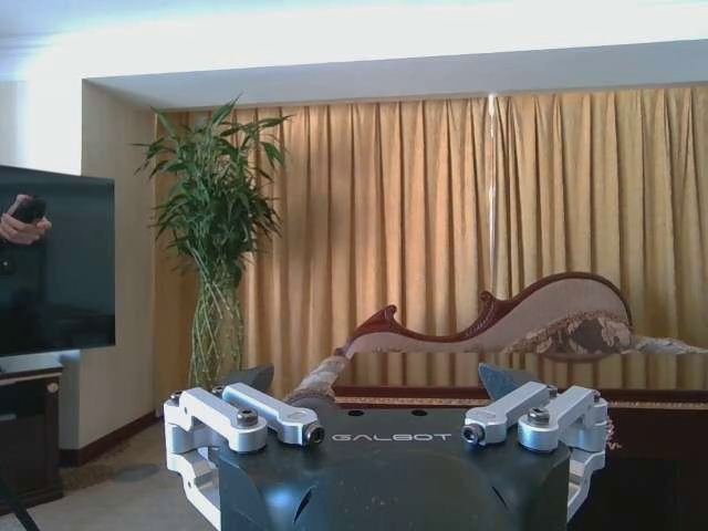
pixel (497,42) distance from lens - 2.30 m
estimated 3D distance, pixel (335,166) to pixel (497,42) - 1.35 m
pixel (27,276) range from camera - 2.13 m
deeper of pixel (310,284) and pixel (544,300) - pixel (310,284)
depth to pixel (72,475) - 2.40 m
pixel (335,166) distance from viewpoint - 3.21 m
